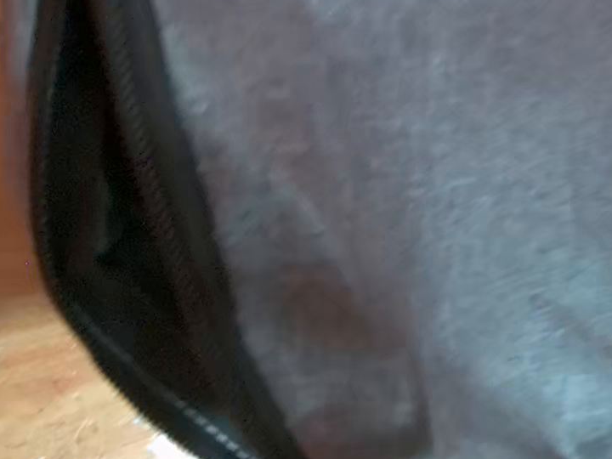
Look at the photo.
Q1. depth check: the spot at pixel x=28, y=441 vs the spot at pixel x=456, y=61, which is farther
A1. The spot at pixel x=28, y=441

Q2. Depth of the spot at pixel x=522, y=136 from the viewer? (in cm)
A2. Roughly 14.0 centimetres

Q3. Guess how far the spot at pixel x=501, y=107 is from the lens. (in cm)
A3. Roughly 13.7 centimetres

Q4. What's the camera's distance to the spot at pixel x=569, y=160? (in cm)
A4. Roughly 14.7 centimetres

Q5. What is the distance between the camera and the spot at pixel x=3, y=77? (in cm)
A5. Roughly 15.6 centimetres

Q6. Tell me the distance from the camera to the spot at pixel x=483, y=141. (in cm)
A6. Roughly 13.7 centimetres

